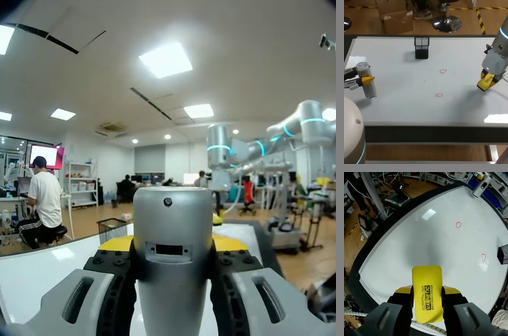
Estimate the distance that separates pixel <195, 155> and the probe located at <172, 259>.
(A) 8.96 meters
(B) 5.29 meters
(B)

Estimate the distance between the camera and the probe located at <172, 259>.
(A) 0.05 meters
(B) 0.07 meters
(B)

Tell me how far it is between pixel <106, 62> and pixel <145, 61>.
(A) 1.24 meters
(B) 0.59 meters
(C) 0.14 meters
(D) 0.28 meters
(B)

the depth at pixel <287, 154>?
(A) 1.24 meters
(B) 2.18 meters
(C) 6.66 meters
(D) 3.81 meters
(D)

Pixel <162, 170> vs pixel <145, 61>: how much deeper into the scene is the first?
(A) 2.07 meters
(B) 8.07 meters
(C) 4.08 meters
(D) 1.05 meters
(C)

